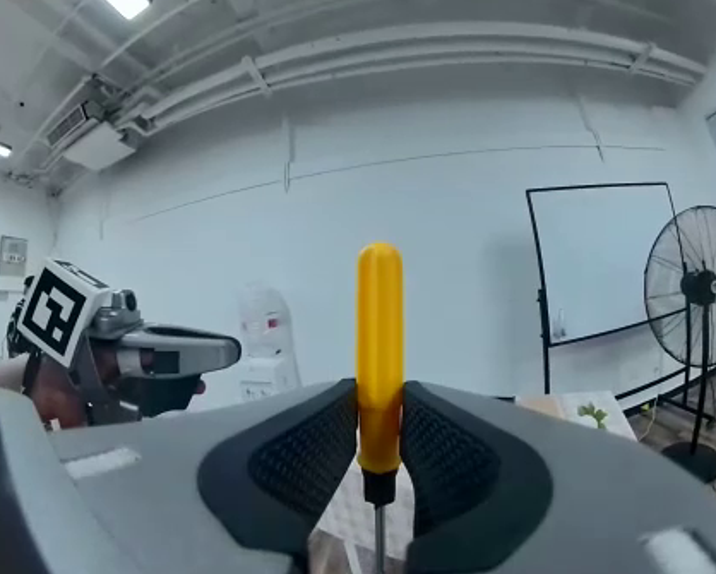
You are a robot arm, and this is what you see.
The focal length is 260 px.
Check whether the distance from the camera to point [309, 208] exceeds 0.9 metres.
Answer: yep
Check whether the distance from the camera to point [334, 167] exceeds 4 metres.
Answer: nope
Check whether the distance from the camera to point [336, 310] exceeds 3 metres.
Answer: nope
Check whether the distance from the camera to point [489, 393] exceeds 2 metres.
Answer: nope
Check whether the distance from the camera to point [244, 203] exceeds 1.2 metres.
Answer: yep
